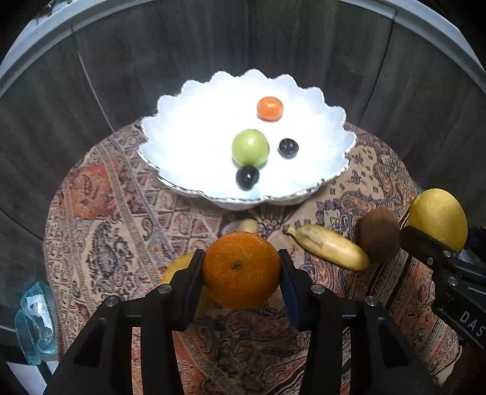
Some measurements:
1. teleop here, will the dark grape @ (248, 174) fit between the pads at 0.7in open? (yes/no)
no
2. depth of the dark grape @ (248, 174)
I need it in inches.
8.3in
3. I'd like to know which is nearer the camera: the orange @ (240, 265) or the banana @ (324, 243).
the orange
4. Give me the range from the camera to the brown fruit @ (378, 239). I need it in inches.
6.1in
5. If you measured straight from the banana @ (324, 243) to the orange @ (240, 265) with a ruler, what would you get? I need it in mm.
118mm
